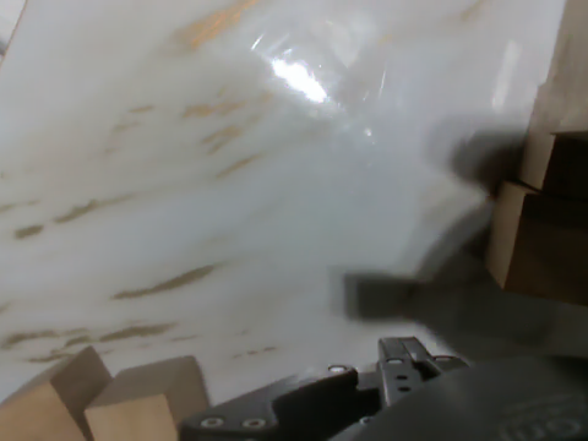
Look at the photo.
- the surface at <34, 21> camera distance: 32.2 cm
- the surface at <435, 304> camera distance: 32.1 cm
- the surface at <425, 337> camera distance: 32.5 cm
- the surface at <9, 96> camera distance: 33.4 cm
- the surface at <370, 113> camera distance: 30.3 cm
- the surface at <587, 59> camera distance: 21.3 cm
